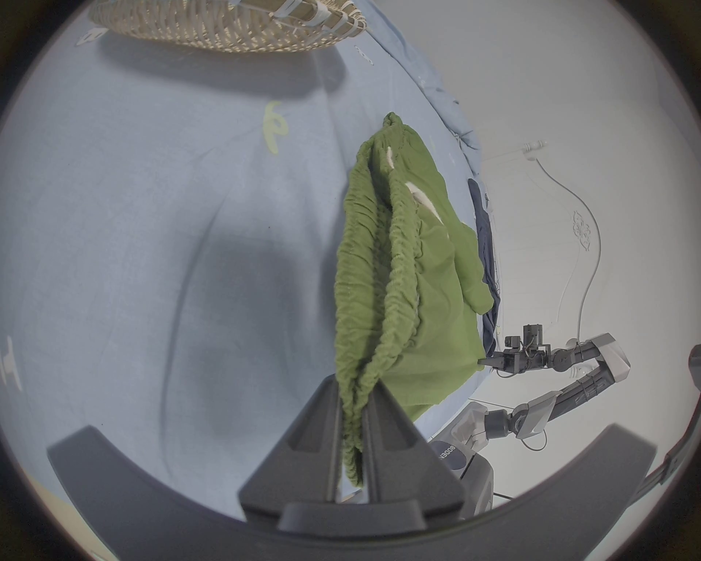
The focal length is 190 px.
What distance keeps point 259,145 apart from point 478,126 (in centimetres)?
199.7

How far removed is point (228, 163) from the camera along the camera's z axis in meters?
0.086

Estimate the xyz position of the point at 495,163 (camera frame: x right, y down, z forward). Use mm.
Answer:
(1019, -829, 1001)

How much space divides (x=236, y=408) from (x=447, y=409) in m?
0.394

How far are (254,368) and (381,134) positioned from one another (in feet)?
0.696

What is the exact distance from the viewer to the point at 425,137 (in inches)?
13.27

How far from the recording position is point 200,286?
2.97 inches

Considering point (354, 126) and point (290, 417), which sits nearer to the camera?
point (290, 417)

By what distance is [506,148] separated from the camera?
37.32 inches

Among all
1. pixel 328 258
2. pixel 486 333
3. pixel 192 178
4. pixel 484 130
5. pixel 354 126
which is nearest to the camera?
pixel 192 178

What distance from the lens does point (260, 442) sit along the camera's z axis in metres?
0.081

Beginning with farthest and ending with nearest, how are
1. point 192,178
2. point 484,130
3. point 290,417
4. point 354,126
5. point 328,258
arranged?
point 484,130, point 354,126, point 328,258, point 290,417, point 192,178

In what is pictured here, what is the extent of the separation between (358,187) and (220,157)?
90 millimetres

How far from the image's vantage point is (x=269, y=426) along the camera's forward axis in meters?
0.087

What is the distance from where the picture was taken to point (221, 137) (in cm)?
8.2

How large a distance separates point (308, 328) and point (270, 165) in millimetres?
108

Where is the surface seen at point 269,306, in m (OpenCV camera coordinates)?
(-0.045, 0.015, 0.099)

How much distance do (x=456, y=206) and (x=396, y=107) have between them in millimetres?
278

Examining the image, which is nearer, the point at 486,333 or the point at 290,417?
the point at 290,417

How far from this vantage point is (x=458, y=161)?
0.579 m

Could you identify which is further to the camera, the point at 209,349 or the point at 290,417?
the point at 290,417

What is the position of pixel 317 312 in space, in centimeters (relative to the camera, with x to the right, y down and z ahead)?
(-2.2, 2.1, 12.1)

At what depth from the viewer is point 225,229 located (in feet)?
0.281
